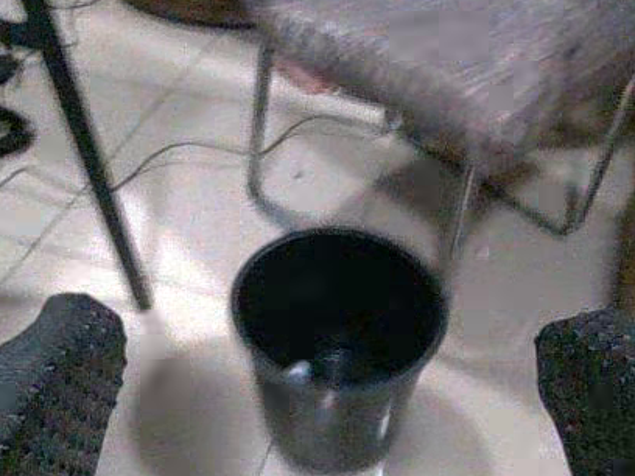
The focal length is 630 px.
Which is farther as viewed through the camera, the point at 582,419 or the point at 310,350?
the point at 310,350

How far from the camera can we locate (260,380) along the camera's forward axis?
658mm

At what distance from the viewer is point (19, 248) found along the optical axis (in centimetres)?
103.5

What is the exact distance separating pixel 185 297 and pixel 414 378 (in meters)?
0.443

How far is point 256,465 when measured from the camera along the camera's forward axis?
781mm

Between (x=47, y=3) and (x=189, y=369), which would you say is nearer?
(x=47, y=3)

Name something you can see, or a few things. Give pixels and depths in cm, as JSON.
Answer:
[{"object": "bin", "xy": [336, 339], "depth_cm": 85.4}]

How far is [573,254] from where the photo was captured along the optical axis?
1021 mm

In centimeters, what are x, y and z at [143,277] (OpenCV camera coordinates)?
(-25.6, 5.9, 91.7)

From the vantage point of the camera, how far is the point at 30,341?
76 mm

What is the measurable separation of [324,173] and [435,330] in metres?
0.566

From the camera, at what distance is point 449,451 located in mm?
794

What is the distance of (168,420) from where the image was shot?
2.697 feet

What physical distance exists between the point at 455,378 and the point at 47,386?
84.5 cm

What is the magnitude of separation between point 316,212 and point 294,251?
0.348m

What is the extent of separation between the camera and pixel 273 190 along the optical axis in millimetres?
1133

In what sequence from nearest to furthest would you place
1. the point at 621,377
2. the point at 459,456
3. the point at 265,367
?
the point at 621,377 < the point at 265,367 < the point at 459,456

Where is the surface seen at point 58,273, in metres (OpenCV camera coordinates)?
(-0.417, 0.056, 0.995)
